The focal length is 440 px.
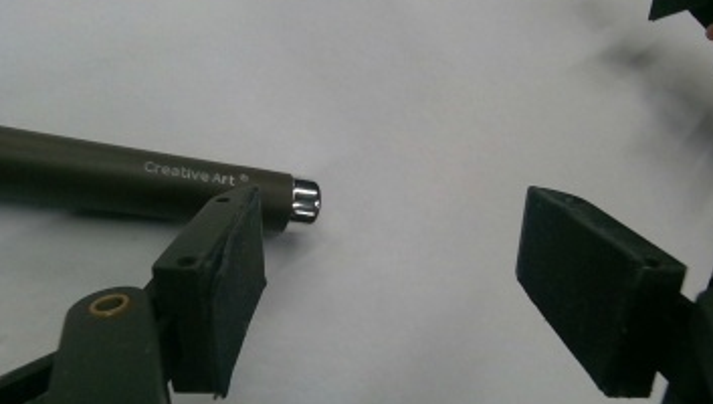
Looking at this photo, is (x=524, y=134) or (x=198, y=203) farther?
(x=524, y=134)

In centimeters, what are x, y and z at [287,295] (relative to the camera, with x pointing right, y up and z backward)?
(-2.3, -3.1, -14.6)

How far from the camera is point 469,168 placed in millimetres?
214

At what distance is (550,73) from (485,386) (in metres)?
0.212

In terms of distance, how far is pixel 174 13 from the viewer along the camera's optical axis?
6.88 inches

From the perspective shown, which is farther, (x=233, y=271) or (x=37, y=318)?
(x=37, y=318)

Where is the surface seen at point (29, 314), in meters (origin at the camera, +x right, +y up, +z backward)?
(-0.086, -0.029, -0.112)

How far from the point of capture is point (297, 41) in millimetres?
199

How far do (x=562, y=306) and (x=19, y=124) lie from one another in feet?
0.512

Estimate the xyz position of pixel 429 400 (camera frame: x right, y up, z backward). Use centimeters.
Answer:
(2.5, -7.0, -15.2)

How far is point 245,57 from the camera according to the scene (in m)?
0.181

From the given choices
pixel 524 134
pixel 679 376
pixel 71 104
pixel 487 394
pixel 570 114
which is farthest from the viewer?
pixel 570 114

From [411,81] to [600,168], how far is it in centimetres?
13.4

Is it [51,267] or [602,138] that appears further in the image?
[602,138]

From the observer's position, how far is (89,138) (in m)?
0.138

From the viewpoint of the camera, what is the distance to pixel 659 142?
31.6 cm

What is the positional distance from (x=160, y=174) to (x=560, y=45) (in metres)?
0.292

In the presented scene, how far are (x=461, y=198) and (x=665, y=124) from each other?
23.1 cm

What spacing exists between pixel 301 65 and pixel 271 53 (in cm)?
1.4

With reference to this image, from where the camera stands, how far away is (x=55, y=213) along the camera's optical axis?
0.408ft

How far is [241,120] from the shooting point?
16.7 centimetres

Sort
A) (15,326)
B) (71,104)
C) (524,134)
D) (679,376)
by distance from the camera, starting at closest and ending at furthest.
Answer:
(679,376) < (15,326) < (71,104) < (524,134)

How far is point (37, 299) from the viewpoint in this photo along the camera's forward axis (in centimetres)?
11.4
